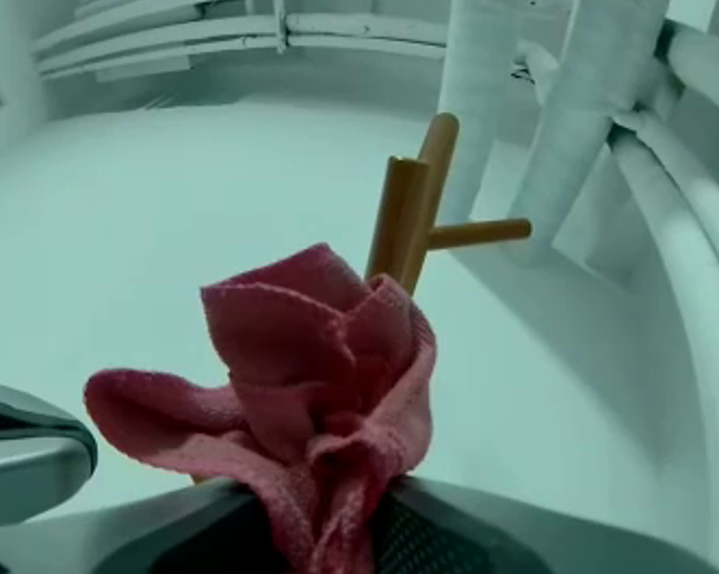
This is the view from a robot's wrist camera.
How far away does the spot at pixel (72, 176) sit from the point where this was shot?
around 95.0cm
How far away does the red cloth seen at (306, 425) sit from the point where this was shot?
around 8.9cm
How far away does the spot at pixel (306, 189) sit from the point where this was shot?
around 83.4cm
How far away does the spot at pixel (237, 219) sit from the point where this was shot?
around 75.5cm
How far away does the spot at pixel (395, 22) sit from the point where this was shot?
around 94.8cm
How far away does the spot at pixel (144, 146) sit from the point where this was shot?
around 105.6cm
